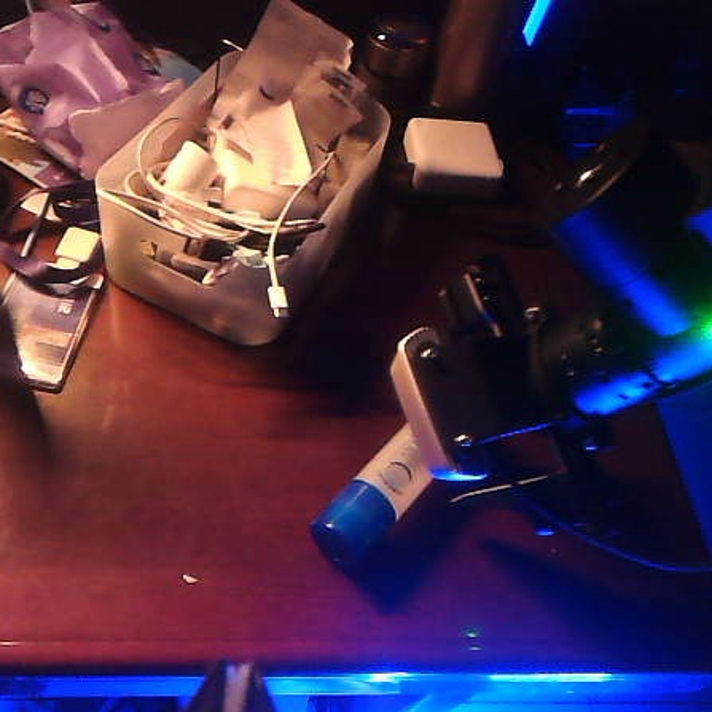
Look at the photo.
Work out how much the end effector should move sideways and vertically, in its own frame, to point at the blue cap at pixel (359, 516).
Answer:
Shift 3.8 cm to the right and 20.0 cm down.
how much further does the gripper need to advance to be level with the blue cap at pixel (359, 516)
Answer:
27.6 cm or so.
